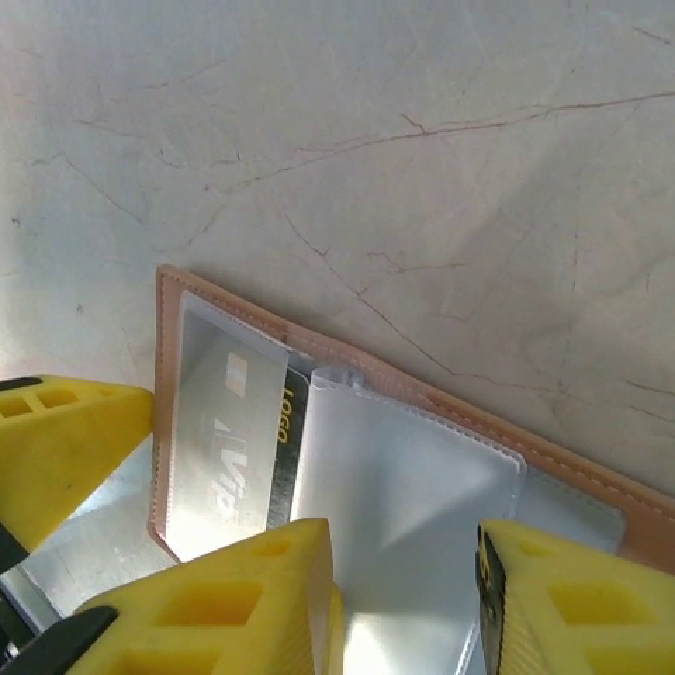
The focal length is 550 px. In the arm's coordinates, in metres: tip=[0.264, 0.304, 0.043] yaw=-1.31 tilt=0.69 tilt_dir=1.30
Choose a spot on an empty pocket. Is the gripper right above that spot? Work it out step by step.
Empty pocket: pixel (401, 478)
Spot straight below the gripper: (479, 493)
Error right in the image ≈ -0.019 m
Error up in the image ≈ 0.000 m
Image right, in the arm's axes = (cos(yaw), sin(yaw)) = (cos(-1.31), sin(-1.31)) = (0.258, -0.966)
Image up, in the arm's axes = (-sin(yaw), cos(yaw)) = (0.966, 0.258)
Move = error right · image right + error up · image up = -0.019 · (0.258, -0.966) + 0.000 · (0.966, 0.258) = (-0.005, 0.018) m
New position = tip + move = (0.264, 0.304) + (-0.005, 0.018) = (0.259, 0.322) m
Distance to move = √((-0.005)² + 0.018²) = 0.019 m
Lined up (within 0.02 m)? 0.019 < 0.02, so yes
